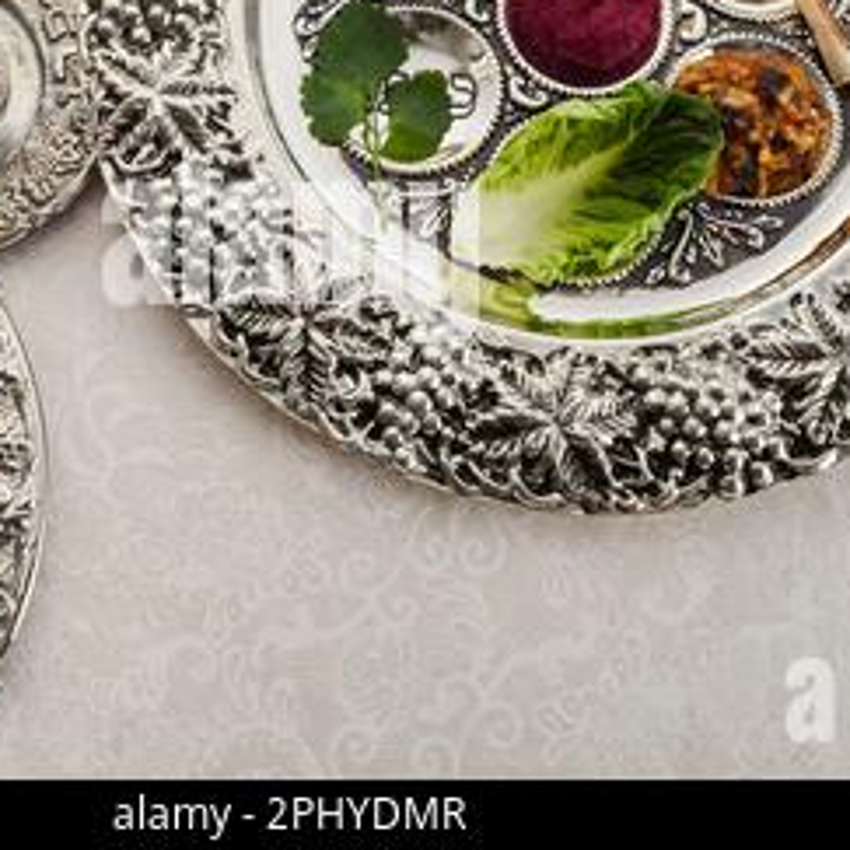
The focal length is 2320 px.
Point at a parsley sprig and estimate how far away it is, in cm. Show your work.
Position in the image: (376, 89)
Endpoints: (327, 26), (425, 159)
Size in the image = √((425 − 327)² + (159 − 26)²) = 165 px
Physical size ≈ 5.3 cm
Depth = focal length × physical size / size in the image = 2320 × 5.3 / 165 = 74.5 cm
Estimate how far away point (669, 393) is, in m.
0.72
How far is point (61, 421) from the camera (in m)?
0.75
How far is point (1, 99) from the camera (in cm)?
76.7
